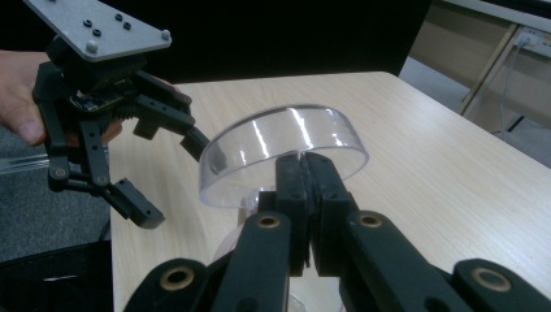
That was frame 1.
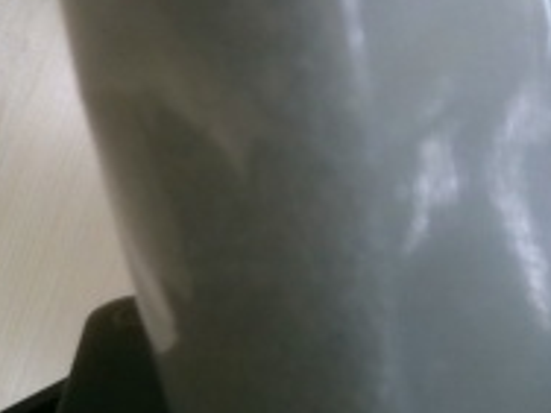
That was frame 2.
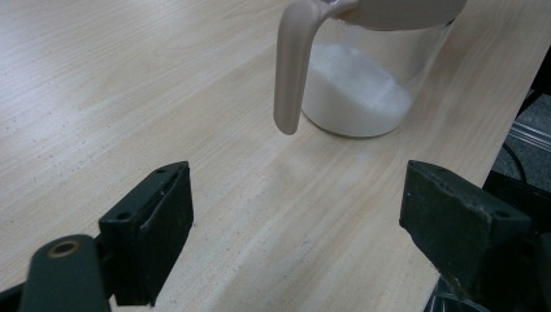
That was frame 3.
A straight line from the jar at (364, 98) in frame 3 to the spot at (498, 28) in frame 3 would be 227 mm long.
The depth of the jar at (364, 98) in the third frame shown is 162 mm.
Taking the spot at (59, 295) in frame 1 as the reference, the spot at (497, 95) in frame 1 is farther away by 938 mm.
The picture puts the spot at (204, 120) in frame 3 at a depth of 198 mm.
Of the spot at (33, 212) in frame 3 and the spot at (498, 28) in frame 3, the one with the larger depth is the spot at (498, 28) in frame 3.
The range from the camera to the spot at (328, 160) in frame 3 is 177 mm.
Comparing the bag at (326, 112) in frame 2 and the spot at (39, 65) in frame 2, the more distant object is the spot at (39, 65) in frame 2.
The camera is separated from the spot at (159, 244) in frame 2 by 61 mm.
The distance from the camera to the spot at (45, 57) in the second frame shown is 316 mm.
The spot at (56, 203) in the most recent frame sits 157 mm from the camera.
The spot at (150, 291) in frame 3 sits 70 mm from the camera.
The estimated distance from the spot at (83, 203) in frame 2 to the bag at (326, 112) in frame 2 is 400 mm.
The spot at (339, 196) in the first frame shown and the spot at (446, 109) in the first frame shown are 578 mm apart.
